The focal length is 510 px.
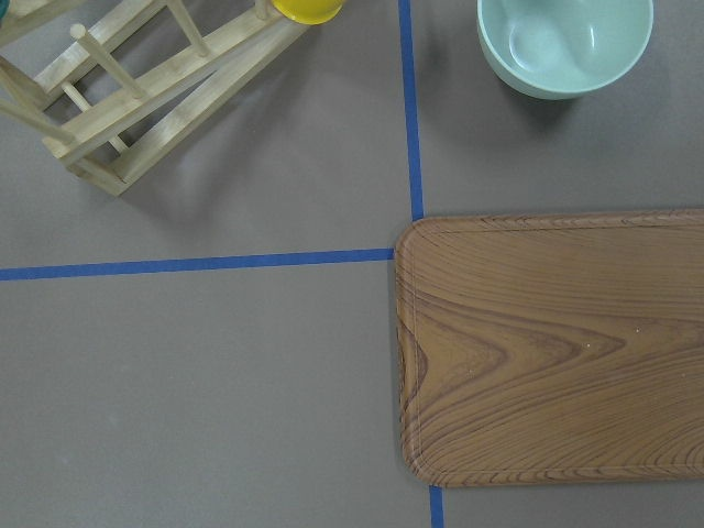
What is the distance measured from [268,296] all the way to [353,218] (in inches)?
3.83

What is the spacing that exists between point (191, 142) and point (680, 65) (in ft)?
1.406

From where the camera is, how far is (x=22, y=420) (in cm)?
42.2

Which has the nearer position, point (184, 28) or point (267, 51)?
point (184, 28)

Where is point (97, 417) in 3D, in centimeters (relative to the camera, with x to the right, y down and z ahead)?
(-21.1, 12.4, 42.2)

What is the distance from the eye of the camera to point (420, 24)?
449mm

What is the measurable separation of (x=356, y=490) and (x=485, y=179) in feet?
0.914

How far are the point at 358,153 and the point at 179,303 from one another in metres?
0.197

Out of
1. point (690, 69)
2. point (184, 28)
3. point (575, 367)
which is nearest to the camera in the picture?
point (184, 28)

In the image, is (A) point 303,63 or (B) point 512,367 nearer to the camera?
(B) point 512,367

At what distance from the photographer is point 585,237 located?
1.377 ft

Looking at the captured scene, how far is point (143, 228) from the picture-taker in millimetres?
436

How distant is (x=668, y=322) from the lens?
41.4 centimetres

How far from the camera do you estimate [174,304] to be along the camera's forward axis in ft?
1.411

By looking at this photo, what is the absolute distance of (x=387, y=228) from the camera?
43.4cm

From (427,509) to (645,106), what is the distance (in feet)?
1.268

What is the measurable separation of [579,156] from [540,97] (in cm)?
6.6

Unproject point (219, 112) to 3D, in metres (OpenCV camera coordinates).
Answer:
(-0.115, -0.134, 0.444)

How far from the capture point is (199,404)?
16.62 inches

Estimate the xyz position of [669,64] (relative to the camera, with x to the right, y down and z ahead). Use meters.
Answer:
(0.275, -0.176, 0.442)

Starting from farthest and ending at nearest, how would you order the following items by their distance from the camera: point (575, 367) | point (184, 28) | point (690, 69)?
point (690, 69) → point (575, 367) → point (184, 28)

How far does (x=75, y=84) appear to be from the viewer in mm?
447

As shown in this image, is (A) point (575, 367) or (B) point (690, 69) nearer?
(A) point (575, 367)
